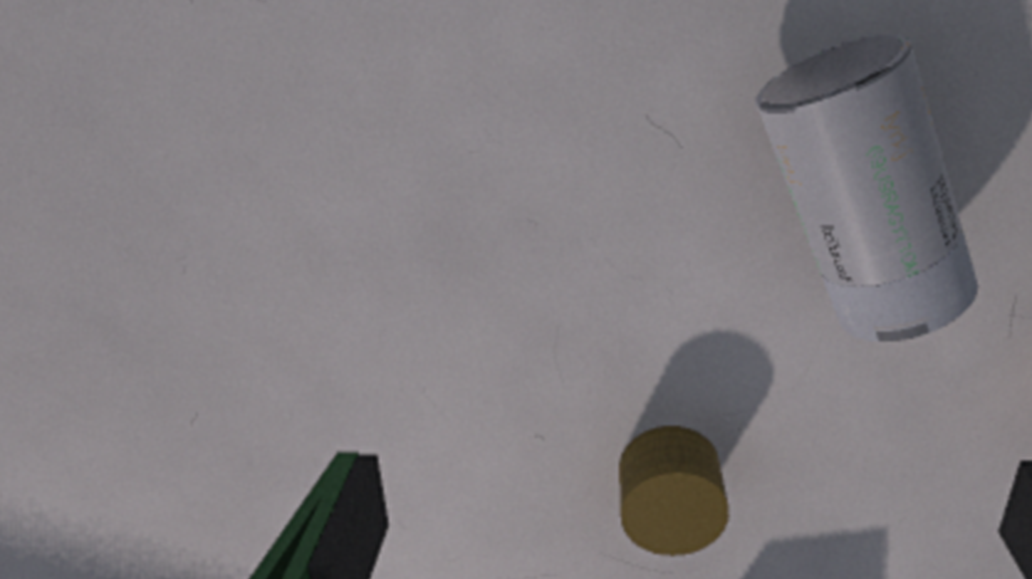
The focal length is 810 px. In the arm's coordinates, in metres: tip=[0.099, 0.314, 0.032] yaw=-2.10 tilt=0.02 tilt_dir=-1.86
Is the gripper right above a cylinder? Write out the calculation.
Cylinder: at (671, 491)
Where the gripper would land: (646, 187)
Offset right in the image: about 0.008 m
Offset up in the image: about -0.079 m
Image right, in the arm's axes = (cos(yaw), sin(yaw)) = (cos(-2.10), sin(-2.10)) = (-0.505, -0.863)
Image up, in the arm's axes = (-sin(yaw), cos(yaw)) = (0.863, -0.505)
Move = offset right * image right + offset up * image up = 0.008 * (-0.505, -0.863) + (-0.079) * (0.863, -0.505) = (-0.072, 0.033) m
New position = tip + move = (0.099, 0.314) + (-0.072, 0.033) = (0.027, 0.347) m
Length of the move = sqrt((-0.072)^2 + 0.033^2) = 0.079 m
Lined up (within 0.02 m)? 0.079 >= 0.02, so no
